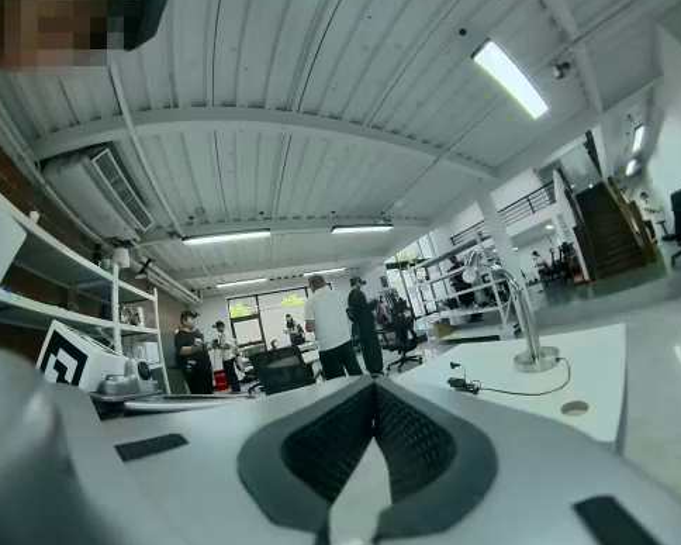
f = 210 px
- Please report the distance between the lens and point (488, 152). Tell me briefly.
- 2.46 m, roughly.
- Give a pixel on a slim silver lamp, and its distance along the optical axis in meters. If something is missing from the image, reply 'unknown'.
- (536, 361), 0.43 m
